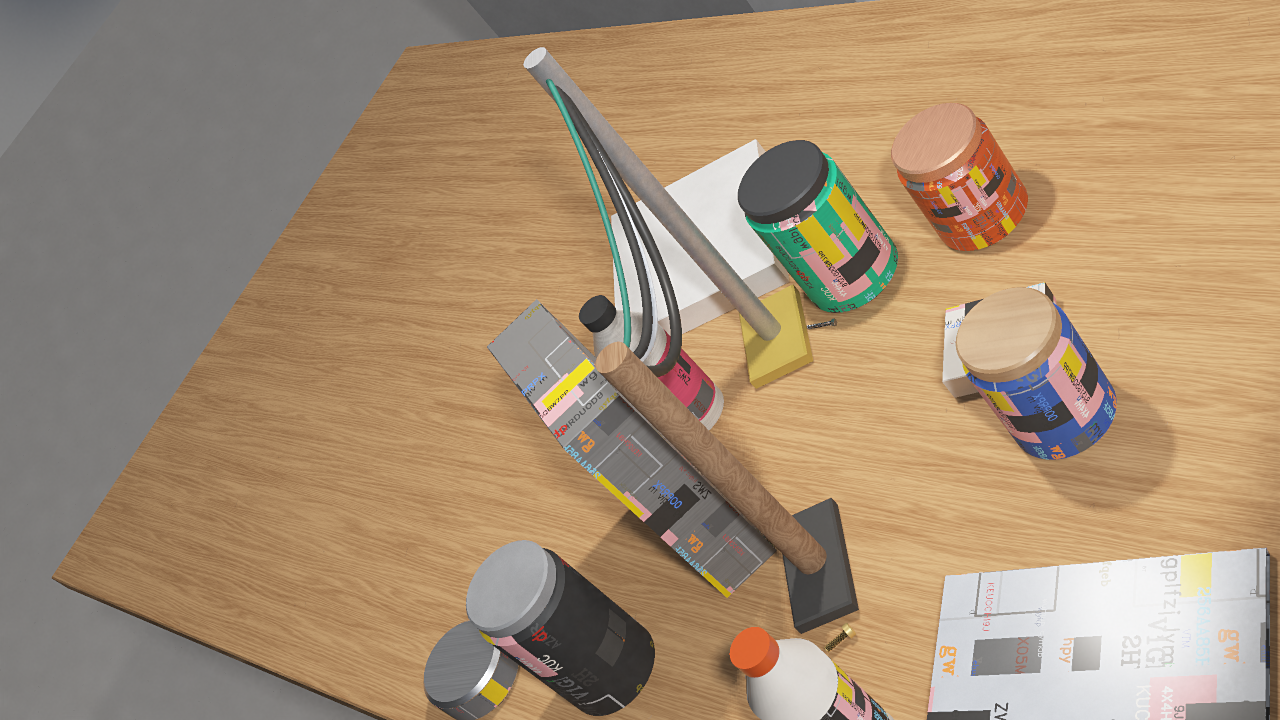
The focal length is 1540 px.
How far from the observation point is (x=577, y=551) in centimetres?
138.5

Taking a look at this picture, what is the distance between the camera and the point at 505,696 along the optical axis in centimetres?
132.3

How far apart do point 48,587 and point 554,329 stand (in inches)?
100.88

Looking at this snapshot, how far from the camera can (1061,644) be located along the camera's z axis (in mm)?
1046

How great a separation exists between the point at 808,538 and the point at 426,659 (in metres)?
0.42

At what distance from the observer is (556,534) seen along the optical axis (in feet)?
4.64

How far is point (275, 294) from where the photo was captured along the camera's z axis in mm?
1987

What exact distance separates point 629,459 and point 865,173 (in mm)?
465

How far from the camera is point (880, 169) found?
1.46 m

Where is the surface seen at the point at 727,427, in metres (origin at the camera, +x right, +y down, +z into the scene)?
(0.078, 0.060, 1.368)

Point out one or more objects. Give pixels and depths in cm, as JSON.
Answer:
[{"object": "bottle", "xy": [798, 681], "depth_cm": 100.6}, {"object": "can", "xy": [467, 674], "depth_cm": 132.1}]

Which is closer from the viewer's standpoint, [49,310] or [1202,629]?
[1202,629]

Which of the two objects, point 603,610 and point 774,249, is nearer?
point 603,610

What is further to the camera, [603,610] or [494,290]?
[494,290]

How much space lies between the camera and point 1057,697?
1025 mm

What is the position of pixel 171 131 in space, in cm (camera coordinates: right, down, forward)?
(-137.3, -67.0, 451.9)

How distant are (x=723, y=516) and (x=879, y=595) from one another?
135 millimetres

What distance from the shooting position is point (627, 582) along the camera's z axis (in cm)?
132.7
